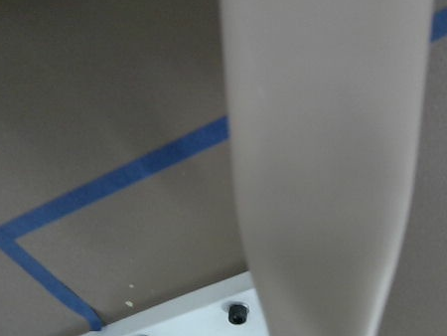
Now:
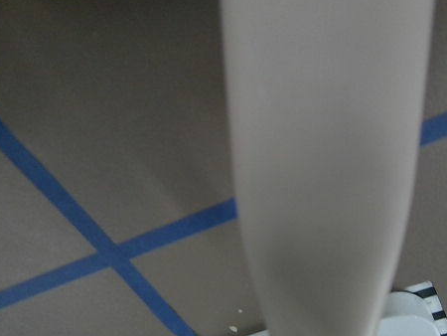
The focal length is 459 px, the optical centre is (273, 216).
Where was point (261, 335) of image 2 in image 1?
[158, 308]
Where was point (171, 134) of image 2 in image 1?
[26, 118]
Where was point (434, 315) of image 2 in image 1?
hidden
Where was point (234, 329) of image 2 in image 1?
[130, 304]
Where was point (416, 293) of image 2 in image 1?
hidden
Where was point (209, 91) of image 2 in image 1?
[52, 75]
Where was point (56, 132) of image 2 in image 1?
out of view
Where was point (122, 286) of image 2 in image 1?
[14, 266]
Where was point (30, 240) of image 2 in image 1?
out of view
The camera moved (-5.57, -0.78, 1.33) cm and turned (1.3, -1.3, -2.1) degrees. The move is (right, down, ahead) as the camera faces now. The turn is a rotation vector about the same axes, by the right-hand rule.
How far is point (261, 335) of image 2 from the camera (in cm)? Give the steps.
In image 1: (158, 308)
Lens distortion: small
Corrected for the turn = (158, 308) rotated by (-1.3, 1.3, 2.1) degrees = (165, 314)
Disparity in x = 165 - 261 = -96 px
Pixels from centre = 165 - 273 = -108 px
Depth = (focal length · move right - pixels from centre · move ahead) / disparity = (459 · (-5.57) - (-108) · 1.33) / (-96) = (-2556.63 - (-143.64)) / (-96) = -2412.99 / (-96) = 25.1 cm
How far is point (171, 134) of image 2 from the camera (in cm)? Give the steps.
In image 1: (26, 118)
Lens distortion: small
Corrected for the turn = (26, 118) rotated by (-1.3, 1.3, 2.1) degrees = (44, 121)
Disparity in x = 44 - 171 = -127 px
Pixels from centre = 44 - 273 = -229 px
Depth = (focal length · move right - pixels from centre · move ahead) / disparity = (459 · (-5.57) - (-229) · 1.33) / (-127) = (-2556.63 - (-304.57)) / (-127) = -2252.06 / (-127) = 17.7 cm
